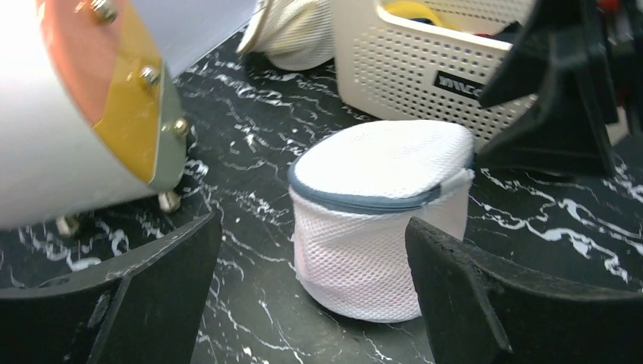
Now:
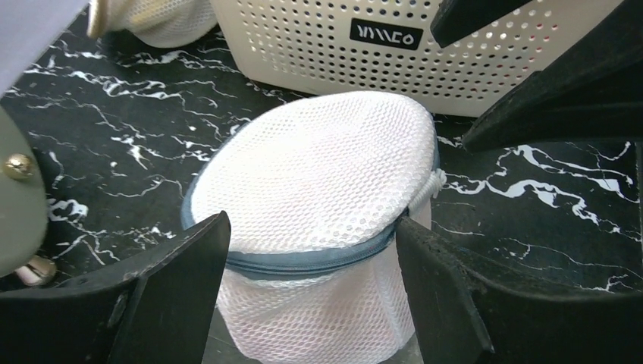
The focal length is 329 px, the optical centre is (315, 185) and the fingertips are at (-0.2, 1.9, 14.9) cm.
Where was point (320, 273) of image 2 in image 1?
[374, 210]
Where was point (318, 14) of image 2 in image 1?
[412, 63]
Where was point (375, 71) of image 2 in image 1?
[448, 113]
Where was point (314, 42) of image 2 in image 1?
[404, 83]
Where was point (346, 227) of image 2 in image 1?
[396, 186]
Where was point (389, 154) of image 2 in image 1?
[436, 154]
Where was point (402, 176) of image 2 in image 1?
[440, 165]
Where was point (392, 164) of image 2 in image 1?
[436, 159]
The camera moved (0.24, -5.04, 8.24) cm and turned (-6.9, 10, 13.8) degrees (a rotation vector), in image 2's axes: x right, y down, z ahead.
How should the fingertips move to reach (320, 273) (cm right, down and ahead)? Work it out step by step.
Match in image 1: (374, 210)
Lens distortion: small
Without the rotation = (374, 210) rotated by (6.9, -10, -13.8) degrees = (316, 163)
Parallax in y = 163 − 273 = -110 px
Pixels from centre = 163 − 185 = -22 px
Depth = (focal length × move down − pixels from centre × move ahead) / parallax = (329 × (-5.04) − (-22) × 8.24) / (-110) = (-1658.16 − (-181.28)) / (-110) = -1476.88 / (-110) = 13.4 cm
Right of the camera = (x − centre x) × depth / focal length = (320 − 315) × 13.4 / 329 = 0.2 cm
Down from the camera = (y − centre y) × depth / focal length = (273 − 185) × 13.4 / 329 = 3.6 cm
Offset = (right, down, depth) − fingertips = (0.2, 3.6, 13.4) − (-0.2, 1.9, 14.9) = (0.4, 1.7, -1.5) cm
Between the fingers? yes
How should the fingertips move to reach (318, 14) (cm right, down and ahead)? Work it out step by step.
Match in image 1: (412, 63)
Lens distortion: small
Without the rotation = (412, 63) rotated by (6.9, -10, -13.8) degrees = (319, 6)
Parallax in y = 6 − 14 = -8 px, too small to triangulate
Depth ≈ 26.5 cm
Right of the camera = (x − centre x) × depth / focal length = (318 − 315) × 26.5 / 329 = 0.2 cm
Down from the camera = (y − centre y) × depth / focal length = (14 − 185) × 26.5 / 329 = -13.8 cm
Offset = (right, down, depth) − fingertips = (0.2, -13.8, 26.5) − (-0.2, 1.9, 14.9) = (0.4, -15.7, 11.6) cm
Between the fingers? no
